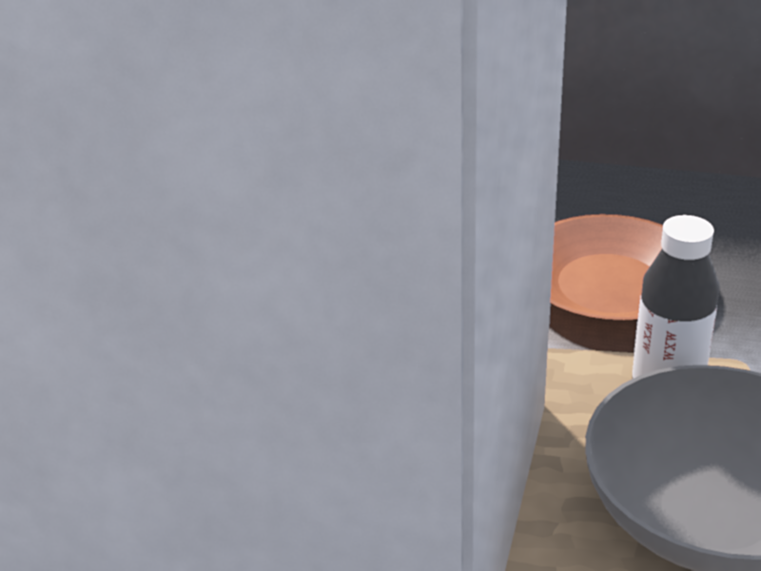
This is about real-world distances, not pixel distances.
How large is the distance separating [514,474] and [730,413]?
170 mm

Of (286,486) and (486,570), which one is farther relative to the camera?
(486,570)

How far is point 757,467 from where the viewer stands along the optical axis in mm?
720

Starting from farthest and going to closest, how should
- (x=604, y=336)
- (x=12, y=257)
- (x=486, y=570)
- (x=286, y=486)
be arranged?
(x=604, y=336) → (x=486, y=570) → (x=286, y=486) → (x=12, y=257)

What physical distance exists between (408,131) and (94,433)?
0.775 feet

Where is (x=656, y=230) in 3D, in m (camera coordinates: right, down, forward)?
(0.221, -0.044, 0.924)

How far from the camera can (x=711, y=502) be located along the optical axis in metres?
0.701

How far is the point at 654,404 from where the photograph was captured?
28.97 inches

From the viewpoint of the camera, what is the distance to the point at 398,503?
20.40 inches

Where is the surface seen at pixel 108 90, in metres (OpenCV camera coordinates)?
(-0.102, -0.073, 0.433)

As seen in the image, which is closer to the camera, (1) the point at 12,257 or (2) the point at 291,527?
(1) the point at 12,257

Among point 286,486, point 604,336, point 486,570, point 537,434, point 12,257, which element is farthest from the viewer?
point 604,336

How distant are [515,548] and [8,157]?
378mm

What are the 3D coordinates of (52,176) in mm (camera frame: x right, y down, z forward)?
(-132, -44, 464)

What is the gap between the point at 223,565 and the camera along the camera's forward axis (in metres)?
0.578

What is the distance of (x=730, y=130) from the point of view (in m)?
1.117

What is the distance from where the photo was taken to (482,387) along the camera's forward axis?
495mm

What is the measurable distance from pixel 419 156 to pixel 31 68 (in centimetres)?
15.2

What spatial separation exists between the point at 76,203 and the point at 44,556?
0.237m

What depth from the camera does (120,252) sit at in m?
0.478

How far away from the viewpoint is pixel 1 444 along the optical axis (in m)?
0.571

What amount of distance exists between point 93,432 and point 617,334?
0.433 meters

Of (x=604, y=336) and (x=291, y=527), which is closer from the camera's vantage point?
(x=291, y=527)
